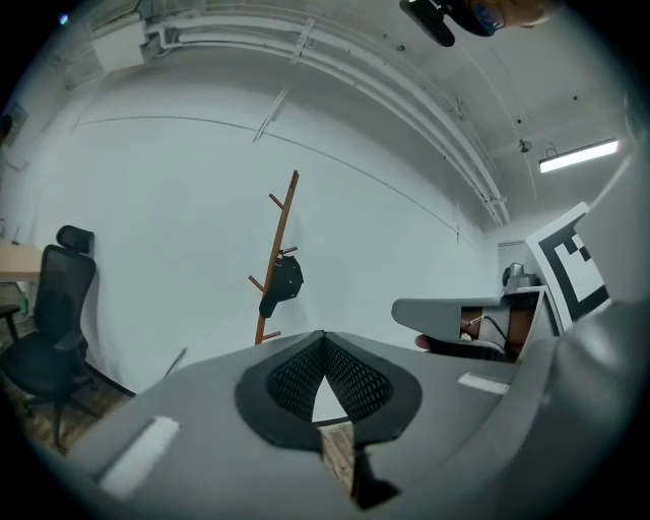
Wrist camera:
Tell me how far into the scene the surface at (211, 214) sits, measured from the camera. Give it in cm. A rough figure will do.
70 centimeters
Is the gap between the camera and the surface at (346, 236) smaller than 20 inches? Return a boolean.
false
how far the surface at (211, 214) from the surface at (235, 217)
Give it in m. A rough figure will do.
0.13 meters
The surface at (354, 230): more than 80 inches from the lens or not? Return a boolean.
false
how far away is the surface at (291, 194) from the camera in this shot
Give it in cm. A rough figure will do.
65 centimeters
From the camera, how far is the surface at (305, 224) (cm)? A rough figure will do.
89 centimeters
